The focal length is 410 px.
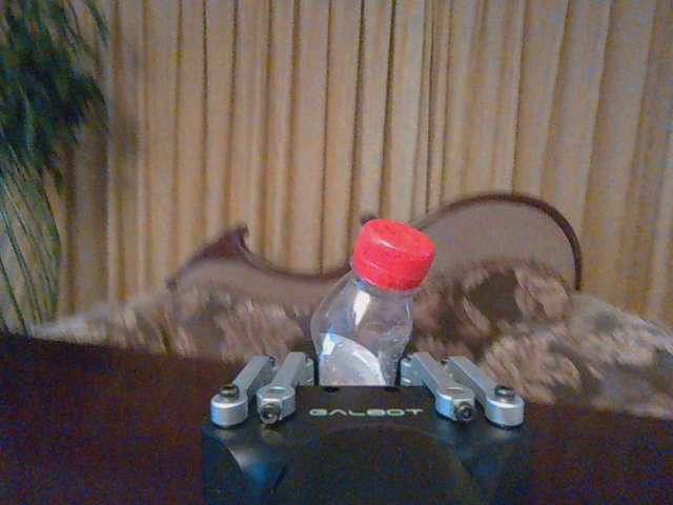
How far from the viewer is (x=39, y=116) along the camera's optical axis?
172.8cm

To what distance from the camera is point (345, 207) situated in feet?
7.252

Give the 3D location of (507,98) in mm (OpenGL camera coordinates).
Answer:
(859, 775, -2015)

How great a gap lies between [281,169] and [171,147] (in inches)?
26.97

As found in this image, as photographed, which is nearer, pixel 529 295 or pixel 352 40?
pixel 529 295

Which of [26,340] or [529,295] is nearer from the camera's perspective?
[26,340]

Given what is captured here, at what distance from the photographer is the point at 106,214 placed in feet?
8.170

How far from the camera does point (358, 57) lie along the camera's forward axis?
210.4 centimetres

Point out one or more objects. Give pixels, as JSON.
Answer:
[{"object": "bottle", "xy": [364, 321]}]

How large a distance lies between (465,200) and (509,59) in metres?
0.910

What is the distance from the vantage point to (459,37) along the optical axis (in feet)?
6.635

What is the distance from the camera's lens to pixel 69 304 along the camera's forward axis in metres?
2.613

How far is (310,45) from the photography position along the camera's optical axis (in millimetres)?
2144

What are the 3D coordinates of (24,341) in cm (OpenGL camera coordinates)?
(-43.5, -12.1, -57.5)

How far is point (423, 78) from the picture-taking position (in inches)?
79.81

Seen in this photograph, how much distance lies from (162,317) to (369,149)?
127.4 centimetres

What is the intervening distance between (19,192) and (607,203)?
273.5cm

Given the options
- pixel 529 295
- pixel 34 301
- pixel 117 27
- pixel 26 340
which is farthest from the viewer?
pixel 117 27
